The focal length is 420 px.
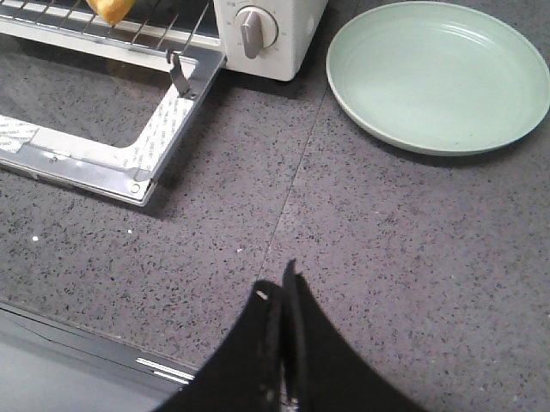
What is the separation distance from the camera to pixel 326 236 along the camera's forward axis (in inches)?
12.85

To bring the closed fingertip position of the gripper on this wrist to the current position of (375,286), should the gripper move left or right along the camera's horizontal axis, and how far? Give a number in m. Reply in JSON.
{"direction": "right", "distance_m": 0.071}

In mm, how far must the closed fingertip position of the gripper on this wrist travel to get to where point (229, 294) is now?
194

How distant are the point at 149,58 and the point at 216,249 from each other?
0.618 ft

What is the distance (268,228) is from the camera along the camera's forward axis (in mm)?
332

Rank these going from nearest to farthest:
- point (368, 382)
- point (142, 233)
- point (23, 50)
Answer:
point (368, 382) < point (142, 233) < point (23, 50)

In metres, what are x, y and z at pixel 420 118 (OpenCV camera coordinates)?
(0.133, -0.069, 0.381)

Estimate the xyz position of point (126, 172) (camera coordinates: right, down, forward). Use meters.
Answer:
(-0.110, -0.018, 0.320)

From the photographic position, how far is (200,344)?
286 mm

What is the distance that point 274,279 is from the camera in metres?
0.309

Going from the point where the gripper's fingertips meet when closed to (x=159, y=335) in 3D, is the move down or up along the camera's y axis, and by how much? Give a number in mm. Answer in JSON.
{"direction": "down", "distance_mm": 63}

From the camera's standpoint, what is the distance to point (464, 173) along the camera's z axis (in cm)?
35.4

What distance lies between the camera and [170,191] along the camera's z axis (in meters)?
0.353

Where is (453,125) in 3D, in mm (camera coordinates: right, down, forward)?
(160, -62, 376)

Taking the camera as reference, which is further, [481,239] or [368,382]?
[481,239]

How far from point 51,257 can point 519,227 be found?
1.169ft

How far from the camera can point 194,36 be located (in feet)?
1.277

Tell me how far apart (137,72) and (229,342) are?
40.2 cm

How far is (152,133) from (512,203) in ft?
0.955

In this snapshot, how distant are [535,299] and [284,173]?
20.5 centimetres

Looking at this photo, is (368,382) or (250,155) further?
(250,155)

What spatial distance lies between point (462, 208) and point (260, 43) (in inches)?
8.21

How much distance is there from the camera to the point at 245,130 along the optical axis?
1.270 ft

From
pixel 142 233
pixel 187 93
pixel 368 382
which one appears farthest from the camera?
pixel 187 93

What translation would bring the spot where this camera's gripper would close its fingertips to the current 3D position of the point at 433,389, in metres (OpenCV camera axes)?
(0.098, 0.089, 0.151)

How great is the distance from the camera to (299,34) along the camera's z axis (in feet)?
1.153

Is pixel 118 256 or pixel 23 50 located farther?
pixel 23 50
